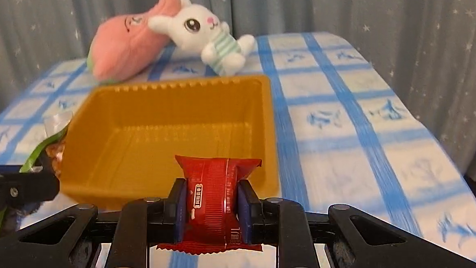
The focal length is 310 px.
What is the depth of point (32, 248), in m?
0.059
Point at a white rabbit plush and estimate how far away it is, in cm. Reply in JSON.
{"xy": [195, 29], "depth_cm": 52.5}
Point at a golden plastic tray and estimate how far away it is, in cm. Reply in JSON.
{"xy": [125, 138], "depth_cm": 45.2}
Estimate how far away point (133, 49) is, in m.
0.572
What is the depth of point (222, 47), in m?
0.546
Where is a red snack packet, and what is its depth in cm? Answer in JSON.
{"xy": [213, 226], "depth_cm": 12.0}
